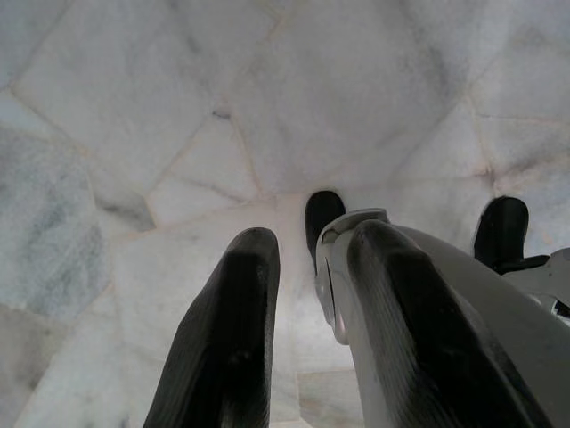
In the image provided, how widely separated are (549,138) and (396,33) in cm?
31.6

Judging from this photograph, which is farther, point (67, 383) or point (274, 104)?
point (67, 383)

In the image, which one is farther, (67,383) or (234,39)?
(67,383)

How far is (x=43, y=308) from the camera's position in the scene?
69.7 cm

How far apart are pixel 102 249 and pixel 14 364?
29.9cm

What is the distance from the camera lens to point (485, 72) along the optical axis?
615 millimetres

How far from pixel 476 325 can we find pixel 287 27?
655mm

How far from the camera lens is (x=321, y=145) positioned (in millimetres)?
636

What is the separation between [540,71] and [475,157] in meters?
0.18

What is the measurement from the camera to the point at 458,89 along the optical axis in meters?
0.62

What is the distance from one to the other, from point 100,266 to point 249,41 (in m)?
0.49

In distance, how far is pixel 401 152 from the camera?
2.068ft

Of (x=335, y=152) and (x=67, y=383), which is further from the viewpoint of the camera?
(x=67, y=383)

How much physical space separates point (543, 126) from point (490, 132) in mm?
89

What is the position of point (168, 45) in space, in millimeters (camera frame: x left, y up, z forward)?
(212, 296, 637)

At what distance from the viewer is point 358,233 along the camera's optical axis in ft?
0.32

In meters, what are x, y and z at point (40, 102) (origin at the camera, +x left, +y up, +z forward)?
(0.457, 0.205, 0.664)

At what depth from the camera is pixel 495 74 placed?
2.017 feet

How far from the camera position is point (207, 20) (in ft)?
2.06

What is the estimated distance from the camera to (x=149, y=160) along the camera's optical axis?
2.158 feet

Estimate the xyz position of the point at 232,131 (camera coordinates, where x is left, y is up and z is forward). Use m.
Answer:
(0.100, 0.146, 0.642)
